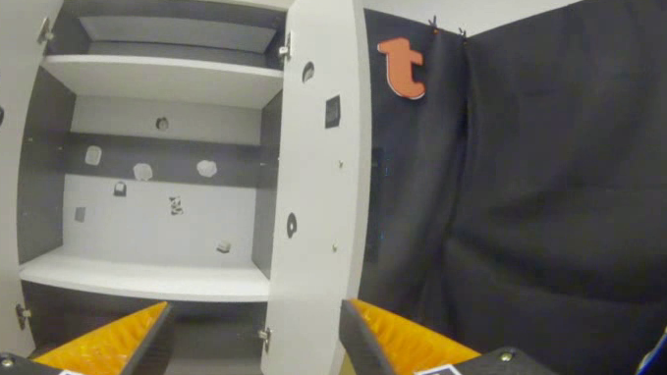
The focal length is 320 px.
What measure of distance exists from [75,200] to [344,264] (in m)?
0.695

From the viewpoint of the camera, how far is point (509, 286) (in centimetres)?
90.0

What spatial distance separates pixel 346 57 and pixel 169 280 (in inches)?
21.05

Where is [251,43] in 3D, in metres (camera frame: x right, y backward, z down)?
(-0.187, -0.695, -0.413)

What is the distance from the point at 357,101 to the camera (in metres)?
0.316

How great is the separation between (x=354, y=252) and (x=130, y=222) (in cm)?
63.0

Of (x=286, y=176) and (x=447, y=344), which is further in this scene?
(x=286, y=176)

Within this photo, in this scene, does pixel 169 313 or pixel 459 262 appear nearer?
pixel 169 313

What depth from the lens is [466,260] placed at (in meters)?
1.062

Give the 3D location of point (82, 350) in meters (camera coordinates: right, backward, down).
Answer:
(-0.085, -0.071, 0.071)

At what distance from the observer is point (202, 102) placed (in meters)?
0.707

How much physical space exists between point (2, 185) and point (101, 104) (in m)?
0.400

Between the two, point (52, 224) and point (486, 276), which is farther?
point (486, 276)

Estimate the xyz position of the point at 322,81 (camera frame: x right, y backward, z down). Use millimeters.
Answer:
(-9, -392, -156)

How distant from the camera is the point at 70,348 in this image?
6.9 centimetres

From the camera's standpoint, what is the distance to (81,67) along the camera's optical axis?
0.407m

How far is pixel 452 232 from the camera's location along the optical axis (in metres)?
1.138

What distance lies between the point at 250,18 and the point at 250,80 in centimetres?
17.1

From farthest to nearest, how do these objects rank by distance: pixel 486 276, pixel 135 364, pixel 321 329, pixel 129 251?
pixel 486 276 → pixel 129 251 → pixel 321 329 → pixel 135 364

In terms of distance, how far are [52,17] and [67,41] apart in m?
0.110

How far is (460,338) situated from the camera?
0.975 m

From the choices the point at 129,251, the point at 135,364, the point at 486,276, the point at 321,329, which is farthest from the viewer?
the point at 486,276

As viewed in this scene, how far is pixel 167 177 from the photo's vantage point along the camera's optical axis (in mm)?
697
